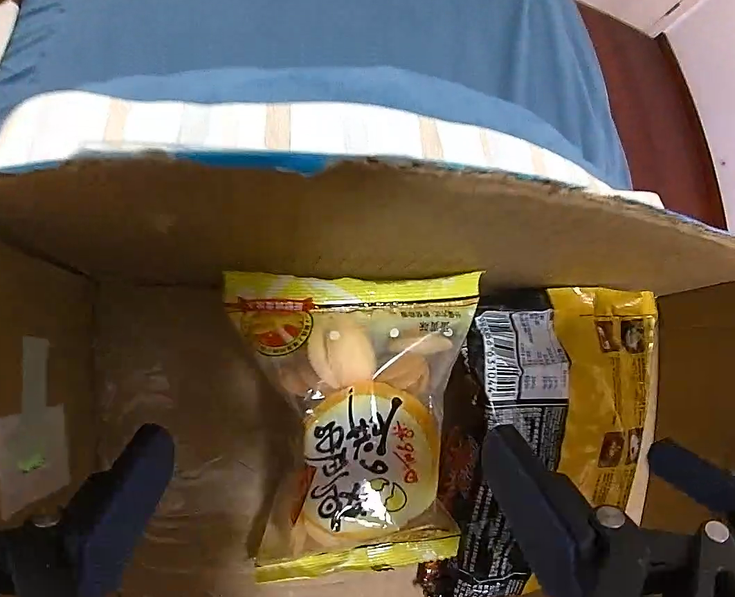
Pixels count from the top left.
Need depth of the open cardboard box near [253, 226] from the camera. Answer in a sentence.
The camera is separated from the open cardboard box near [253, 226] by 0.098 m.

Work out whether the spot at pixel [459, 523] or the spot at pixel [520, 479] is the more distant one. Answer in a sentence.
Between the spot at pixel [459, 523] and the spot at pixel [520, 479], the more distant from the lens is the spot at pixel [459, 523].

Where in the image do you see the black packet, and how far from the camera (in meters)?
[502, 364], 0.157 m

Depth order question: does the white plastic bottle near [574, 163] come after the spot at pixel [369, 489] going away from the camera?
I can't see the white plastic bottle here.

